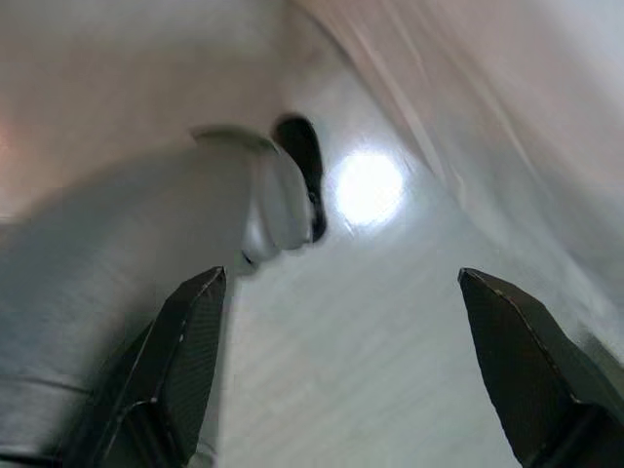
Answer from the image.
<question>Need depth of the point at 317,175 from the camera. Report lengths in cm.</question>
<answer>58.5 cm</answer>
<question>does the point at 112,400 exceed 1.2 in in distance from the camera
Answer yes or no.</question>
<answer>yes</answer>
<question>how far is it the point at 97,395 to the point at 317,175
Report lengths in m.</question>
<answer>0.526 m</answer>
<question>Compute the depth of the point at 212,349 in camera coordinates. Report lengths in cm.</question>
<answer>9.1 cm</answer>
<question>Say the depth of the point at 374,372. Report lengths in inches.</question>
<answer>25.5 in</answer>
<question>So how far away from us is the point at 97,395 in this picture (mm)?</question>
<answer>72 mm</answer>
